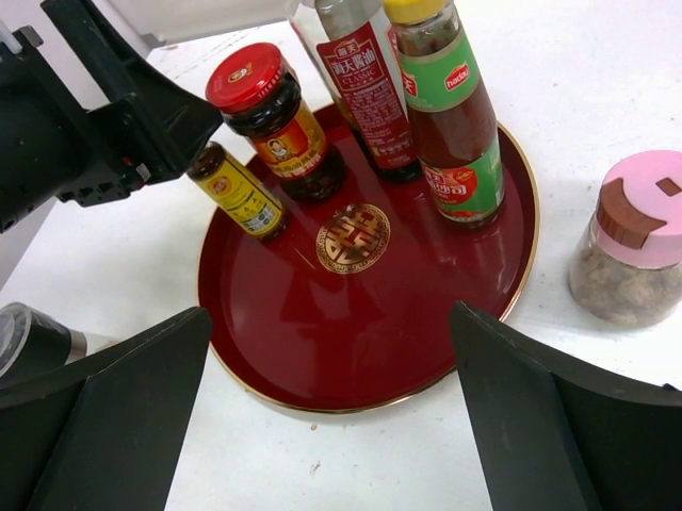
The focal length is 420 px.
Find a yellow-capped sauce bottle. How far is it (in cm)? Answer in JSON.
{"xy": [240, 194], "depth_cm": 35.3}
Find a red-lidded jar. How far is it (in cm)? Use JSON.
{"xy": [254, 87], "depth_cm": 29.4}
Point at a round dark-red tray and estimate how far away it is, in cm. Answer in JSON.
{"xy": [313, 338], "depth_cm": 34.0}
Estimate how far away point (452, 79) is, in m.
0.213
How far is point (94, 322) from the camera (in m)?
0.465
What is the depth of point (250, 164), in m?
0.437
